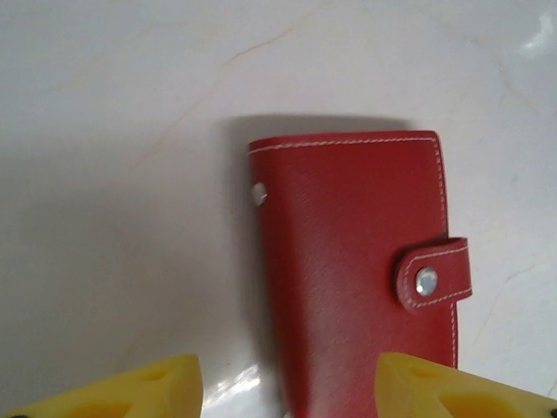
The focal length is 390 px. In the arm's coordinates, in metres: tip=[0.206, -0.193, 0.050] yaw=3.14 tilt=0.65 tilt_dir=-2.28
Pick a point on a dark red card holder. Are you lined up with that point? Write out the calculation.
Dark red card holder: pixel (366, 271)
Spot straight below the gripper: (238, 339)
Offset right in the image ≈ 0.037 m
Offset up in the image ≈ 0.021 m
Image right, in the arm's axes = (cos(yaw), sin(yaw)) = (cos(3.14), sin(3.14)) = (-1.000, 0.002)
Image up, in the arm's axes = (-sin(yaw), cos(yaw)) = (-0.002, -1.000)
Move = offset right × image right + offset up × image up = 0.037 × (-1.000, 0.002) + 0.021 × (-0.002, -1.000) = (-0.037, -0.021) m
Target = tip + move = (0.206, -0.193) + (-0.037, -0.021) = (0.169, -0.214) m
Distance to move = √((-0.037)² + (-0.021)²) = 0.043 m
Lined up (within 0.02 m)? 0.043 ≥ 0.02, so no
